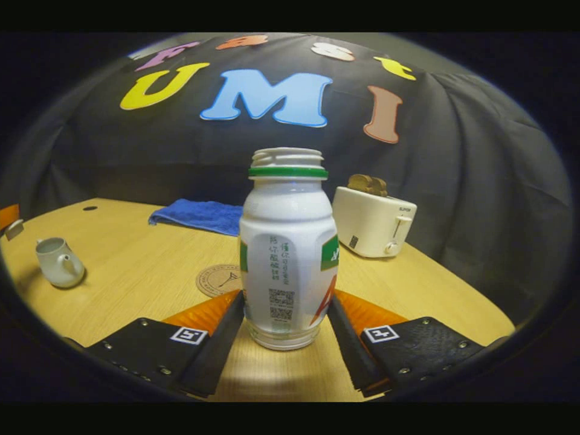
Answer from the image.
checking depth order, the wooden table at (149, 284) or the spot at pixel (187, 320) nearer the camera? the spot at pixel (187, 320)
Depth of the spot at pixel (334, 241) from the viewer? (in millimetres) 105 millimetres
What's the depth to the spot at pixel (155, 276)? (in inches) 8.0 inches
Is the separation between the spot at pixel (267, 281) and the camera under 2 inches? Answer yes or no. no
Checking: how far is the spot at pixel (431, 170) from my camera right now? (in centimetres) 57.7 centimetres
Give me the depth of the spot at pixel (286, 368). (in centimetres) 11.3 centimetres
